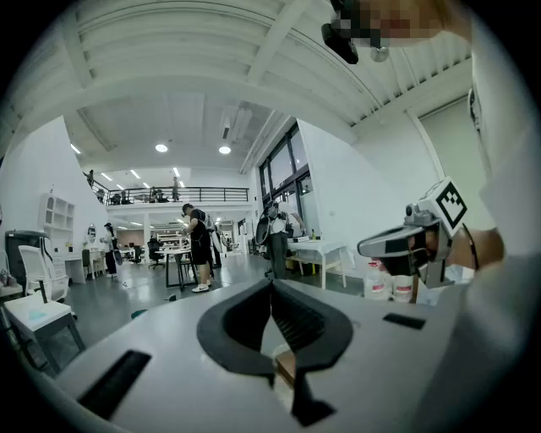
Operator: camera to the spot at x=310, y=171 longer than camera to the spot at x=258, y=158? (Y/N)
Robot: N
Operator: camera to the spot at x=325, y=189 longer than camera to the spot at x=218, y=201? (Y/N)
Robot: N
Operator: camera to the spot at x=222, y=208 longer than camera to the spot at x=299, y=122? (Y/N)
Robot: Y
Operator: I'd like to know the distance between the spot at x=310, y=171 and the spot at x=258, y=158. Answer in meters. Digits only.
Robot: 3.52
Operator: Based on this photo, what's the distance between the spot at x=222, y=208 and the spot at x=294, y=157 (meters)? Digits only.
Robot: 4.21
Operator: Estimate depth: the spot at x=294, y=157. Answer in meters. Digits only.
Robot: 4.20
